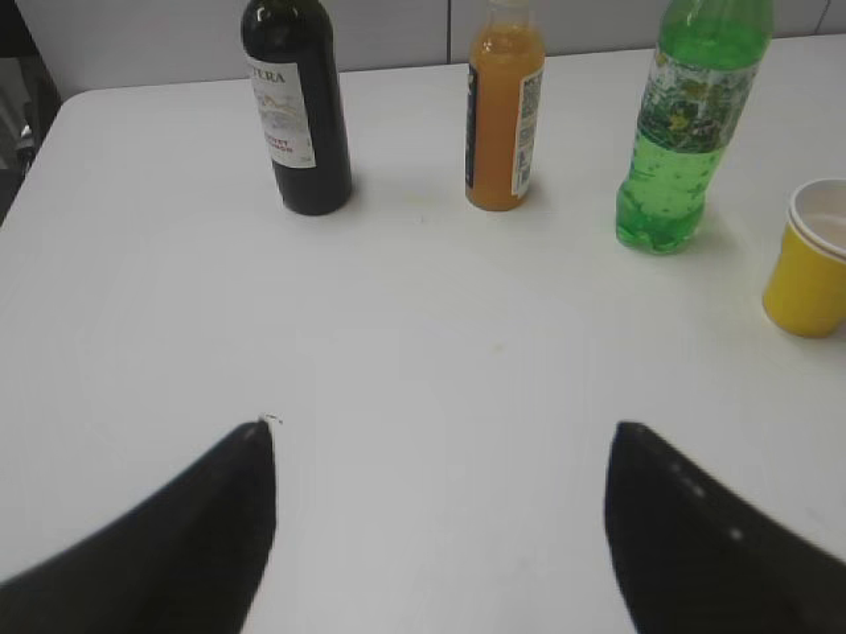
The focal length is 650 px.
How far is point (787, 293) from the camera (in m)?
0.401
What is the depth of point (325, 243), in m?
0.492
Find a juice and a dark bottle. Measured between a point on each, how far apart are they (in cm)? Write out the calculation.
Juice: pixel (502, 111), depth ≈ 44.5 cm
Dark bottle: pixel (298, 108), depth ≈ 44.2 cm
Offset across the image ≈ 13.9 cm
Depth offset = 44.5 − 44.2 = 0.3 cm
Straight-line distance = √(offset across the image² + depth offset²) = √(13.9² + 0.3²) = 13.9 cm
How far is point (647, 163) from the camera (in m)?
0.414
